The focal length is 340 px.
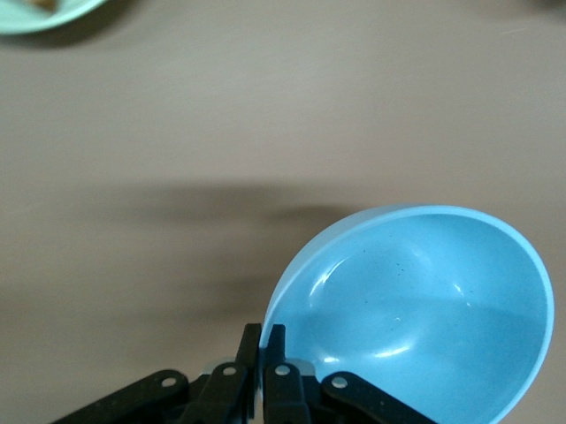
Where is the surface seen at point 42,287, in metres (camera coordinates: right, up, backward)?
(-0.187, -0.055, -0.260)

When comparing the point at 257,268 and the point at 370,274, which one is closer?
the point at 370,274

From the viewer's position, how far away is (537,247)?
0.29 meters

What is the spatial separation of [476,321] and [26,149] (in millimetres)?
302

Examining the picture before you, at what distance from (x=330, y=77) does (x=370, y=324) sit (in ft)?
0.56

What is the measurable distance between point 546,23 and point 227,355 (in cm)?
35.4

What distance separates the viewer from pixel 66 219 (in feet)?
0.82

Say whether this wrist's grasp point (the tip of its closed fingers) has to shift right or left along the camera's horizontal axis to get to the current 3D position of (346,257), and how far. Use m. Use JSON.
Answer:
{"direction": "right", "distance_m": 0.041}

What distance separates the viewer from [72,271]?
0.26m

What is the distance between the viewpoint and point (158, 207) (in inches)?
9.99

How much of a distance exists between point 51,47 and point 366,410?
0.27 metres

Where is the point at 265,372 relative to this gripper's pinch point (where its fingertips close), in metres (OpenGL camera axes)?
(0.003, 0.009, 0.047)

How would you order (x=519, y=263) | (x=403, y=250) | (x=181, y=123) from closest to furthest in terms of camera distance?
(x=519, y=263), (x=403, y=250), (x=181, y=123)

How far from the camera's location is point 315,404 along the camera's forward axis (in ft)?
0.35

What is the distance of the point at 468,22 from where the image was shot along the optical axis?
0.803 ft

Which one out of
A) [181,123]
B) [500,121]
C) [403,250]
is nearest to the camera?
[403,250]

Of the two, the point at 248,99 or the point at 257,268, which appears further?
the point at 257,268

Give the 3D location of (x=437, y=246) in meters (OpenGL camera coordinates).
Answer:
(0.075, -0.015, -0.169)

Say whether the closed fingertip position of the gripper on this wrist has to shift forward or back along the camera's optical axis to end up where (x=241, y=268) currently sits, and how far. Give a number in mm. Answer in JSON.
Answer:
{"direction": "forward", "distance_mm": 105}

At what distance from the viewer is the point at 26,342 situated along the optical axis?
269 millimetres

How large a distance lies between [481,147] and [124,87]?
26.9 centimetres

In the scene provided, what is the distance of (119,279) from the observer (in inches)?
10.38

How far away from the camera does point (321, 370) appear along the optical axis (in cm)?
18.5

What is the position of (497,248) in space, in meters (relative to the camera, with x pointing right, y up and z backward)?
(0.095, -0.015, -0.152)

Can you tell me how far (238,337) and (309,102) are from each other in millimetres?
195

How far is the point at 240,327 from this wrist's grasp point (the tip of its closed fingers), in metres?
0.12
